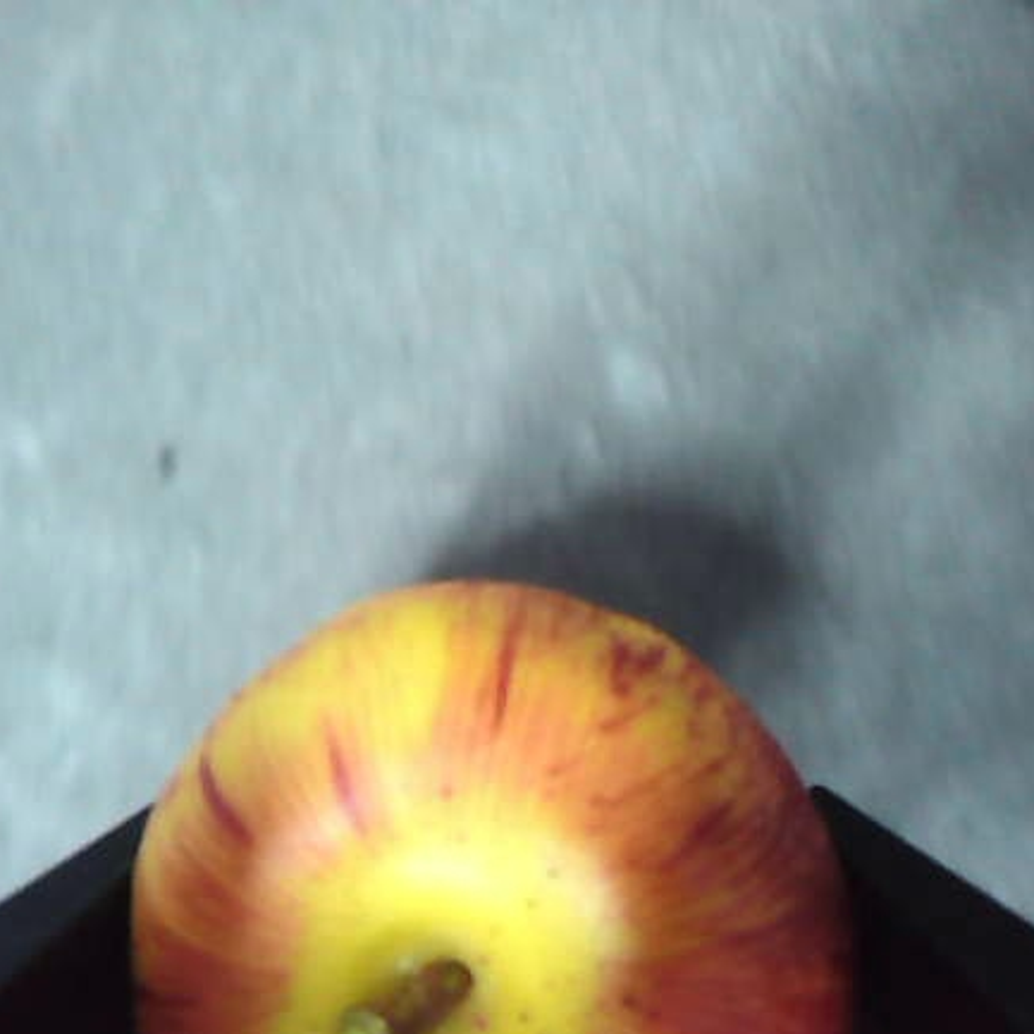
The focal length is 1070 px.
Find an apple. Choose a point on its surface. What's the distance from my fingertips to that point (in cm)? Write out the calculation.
Where the fingertips would meet: at (498, 828), depth ≈ 12.3 cm
Apple: at (483, 887), depth ≈ 8.3 cm
Forward = object depth - fingertip depth = 8.3 - 12.3 = -4.0 cm
Right of the fingertips ≈ -0.1 cm
Down from the fingertips ≈ -0.5 cm
Straight-line distance = sqrt(forward^2 + right^2 + down^2) = sqrt((-4.0)^2 + (-0.1)^2 + (-0.5)^2) = 4.0 cm
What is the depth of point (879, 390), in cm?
14.6
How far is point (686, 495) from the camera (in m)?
0.149
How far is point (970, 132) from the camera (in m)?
0.144
